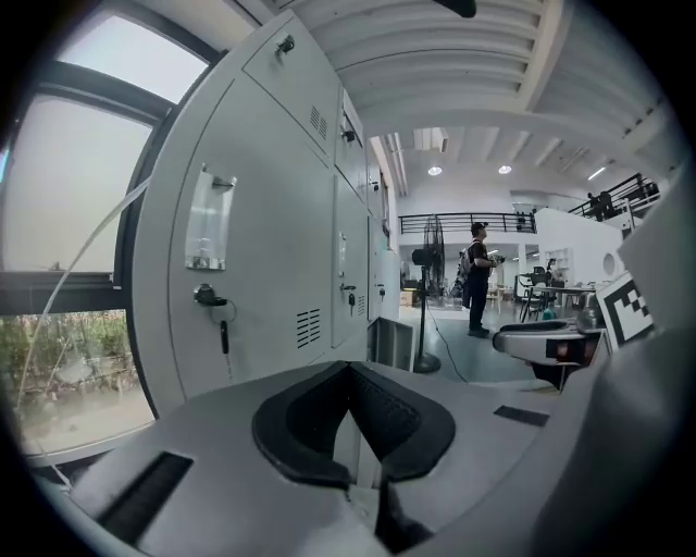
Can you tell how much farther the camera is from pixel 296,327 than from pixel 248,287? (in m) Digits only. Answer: 0.079
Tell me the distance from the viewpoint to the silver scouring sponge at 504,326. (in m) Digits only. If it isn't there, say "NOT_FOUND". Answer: NOT_FOUND
